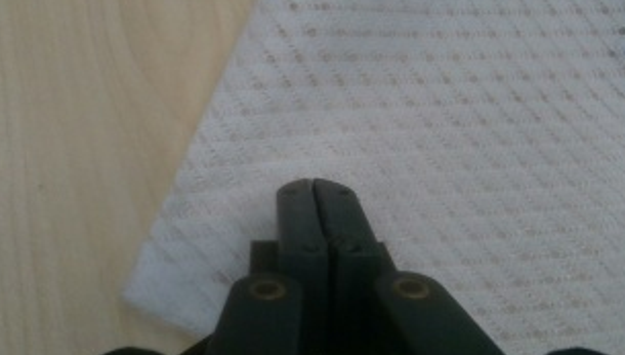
(1) what depth is the spot at pixel column 273, row 142 at
Solution: It's 12.1 centimetres away.
(2) How far does the camera sit from the spot at pixel column 523, row 331?
Solution: It's about 12.1 centimetres away.
(3) I want to know how far the spot at pixel column 511, row 325 is from the spot at pixel column 355, row 134.
Solution: Approximately 6.5 centimetres.
(4) Distance of the spot at pixel column 109, row 46 from camera < 20 centimetres?
Solution: yep
(5) How far does the camera sit from the spot at pixel column 191, row 126?
Solution: 11.8 centimetres.
